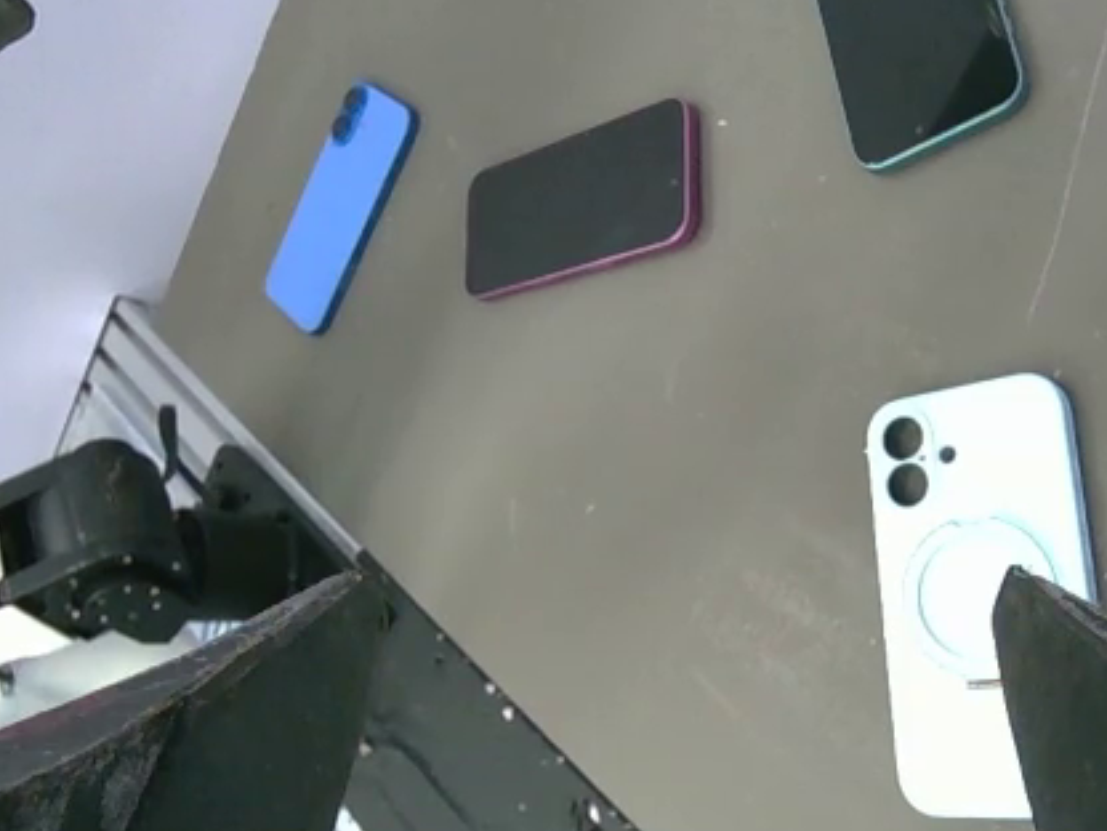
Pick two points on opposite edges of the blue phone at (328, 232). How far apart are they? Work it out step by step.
Actual size ≈ 14.9 cm
Edge pixels: (289, 319), (391, 93)
Size in pixels = √((391 − 289)² + (319 − 93)²) = 248 px
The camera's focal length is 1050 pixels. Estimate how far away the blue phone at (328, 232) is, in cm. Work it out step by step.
Distance from the camera = focal length × actual size / size in pixels = 1050 × 14.9 / 248 = 63.1 cm
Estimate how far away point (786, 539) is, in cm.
42.6
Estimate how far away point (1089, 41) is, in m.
0.378
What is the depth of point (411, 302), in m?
0.582
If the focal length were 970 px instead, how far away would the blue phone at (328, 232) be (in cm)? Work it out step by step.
Distance from the camera = focal length × actual size / size in pixels = 970 × 14.9 / 248 = 58.3 cm
